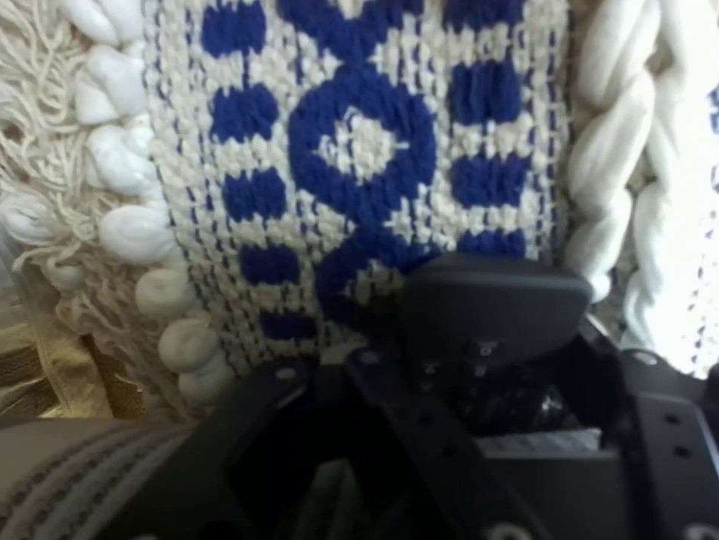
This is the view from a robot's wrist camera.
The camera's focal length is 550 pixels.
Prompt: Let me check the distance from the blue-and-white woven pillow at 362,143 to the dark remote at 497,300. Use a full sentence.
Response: The distance of the blue-and-white woven pillow at 362,143 from the dark remote at 497,300 is about 5.4 cm.

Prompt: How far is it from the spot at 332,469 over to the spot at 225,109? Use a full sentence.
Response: The 3D distance between the spot at 332,469 and the spot at 225,109 comes to 9.7 cm.

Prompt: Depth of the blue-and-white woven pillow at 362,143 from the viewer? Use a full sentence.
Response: The depth of the blue-and-white woven pillow at 362,143 is 14.6 cm.

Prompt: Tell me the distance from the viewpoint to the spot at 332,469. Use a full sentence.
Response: The spot at 332,469 has a depth from the camera of 12.9 cm.

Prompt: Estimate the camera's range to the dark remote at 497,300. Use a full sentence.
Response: The dark remote at 497,300 sits 13.4 cm from the camera.

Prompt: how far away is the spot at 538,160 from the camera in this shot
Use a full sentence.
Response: The z-distance from the camera to the spot at 538,160 is 13.4 cm.

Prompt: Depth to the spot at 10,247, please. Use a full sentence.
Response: The estimated depth of the spot at 10,247 from the camera is 31.3 cm.

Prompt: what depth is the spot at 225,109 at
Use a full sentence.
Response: Judging by eye, the spot at 225,109 is 14.9 cm from the camera.

